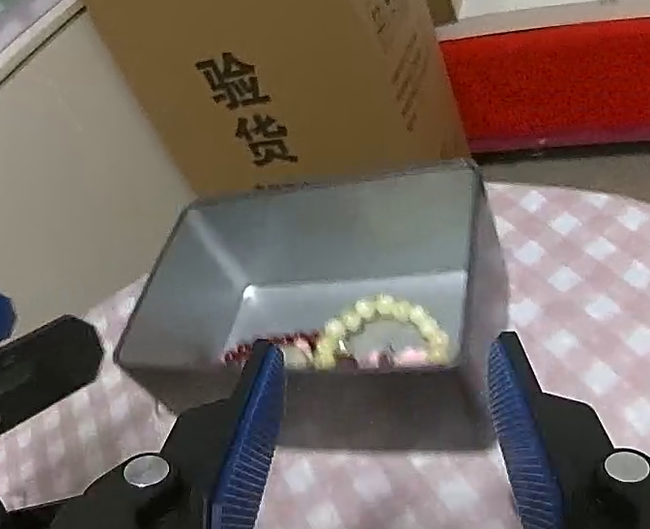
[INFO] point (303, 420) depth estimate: 9 in.
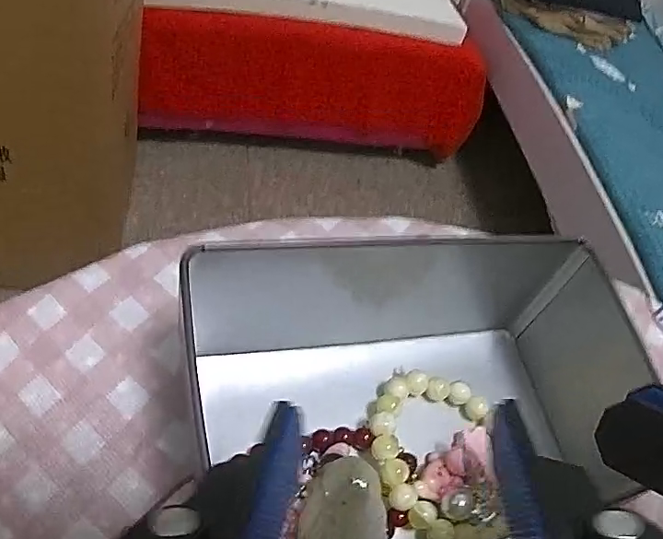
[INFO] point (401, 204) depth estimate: 53 in.
